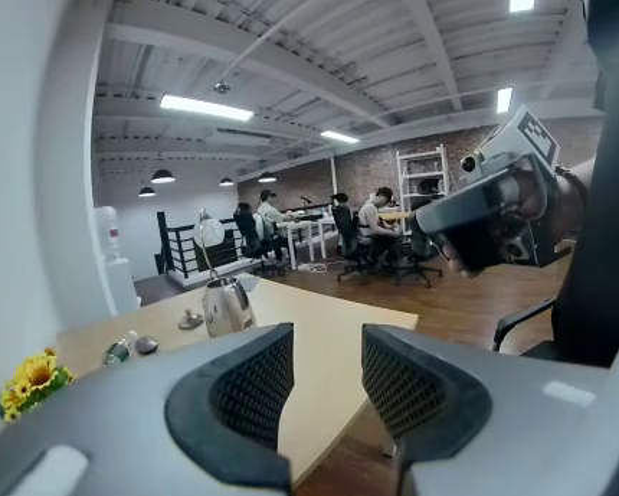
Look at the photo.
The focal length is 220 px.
(1) How distant is the teapot at (226, 307) from point (294, 264) in m? Digits only.
Solution: 3.13
(2) Guess how far the teapot at (226, 307) is from the lens. I need it in m. Digits only.
Solution: 0.60
(3) What is the Euclidean distance between point (267, 149) and point (137, 240) in m? Digits only.
Solution: 4.14
(4) Estimate how far point (163, 140) lies from point (398, 48) in the physical scene. I need it in m. Digits only.
Solution: 4.90
(5) Which is further into the scene, point (137, 240) or point (294, 264)?
Solution: point (137, 240)
(6) So how far away from us is point (284, 250) in this picture in m? Digits only.
Solution: 4.26
(7) Along the viewing direction, how far away is point (267, 149) in m? Digits only.
Solution: 5.43
(8) camera distance: point (441, 235) less than point (163, 140)? (yes/no)
Solution: yes
